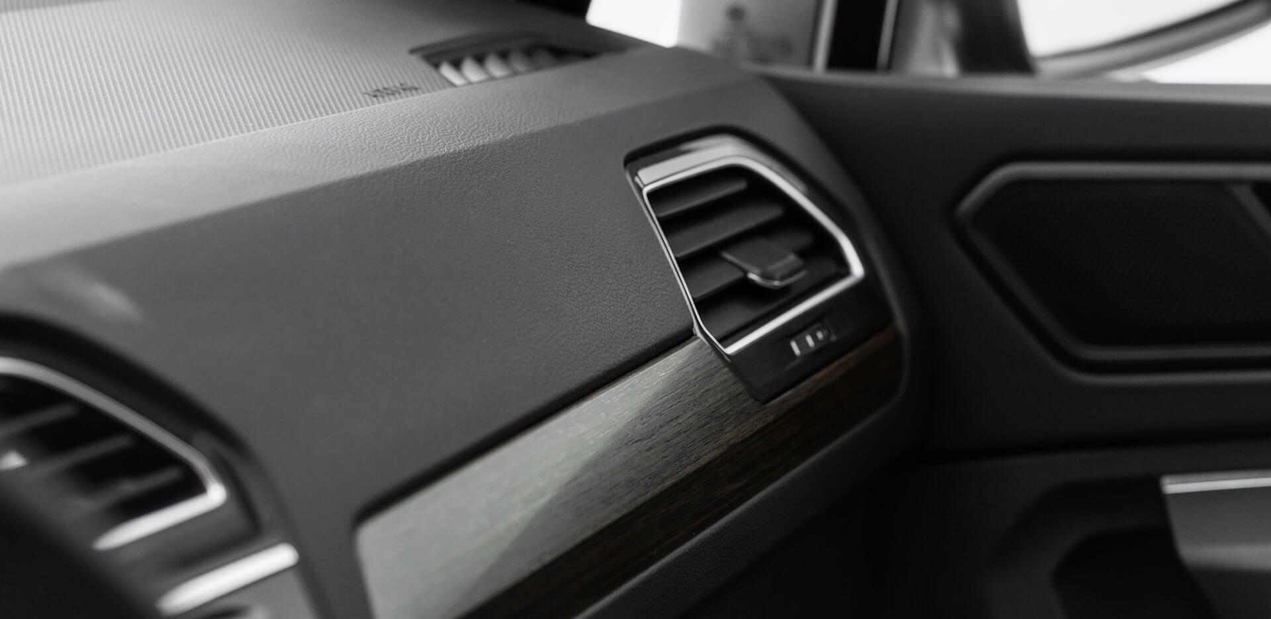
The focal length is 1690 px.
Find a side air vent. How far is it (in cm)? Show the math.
Location: (758, 261)
Endpoints: (674, 149), (834, 357)
Span in pixels = √((834 - 674)² + (357 - 149)²) = 262 px
True span ≈ 11.5 cm
Depth = focal length · true span / span in pixels = 1690 · 11.5 / 262 = 74.2 cm
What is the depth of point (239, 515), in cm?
54.1
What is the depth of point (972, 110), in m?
0.814
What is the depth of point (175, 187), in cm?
59.0
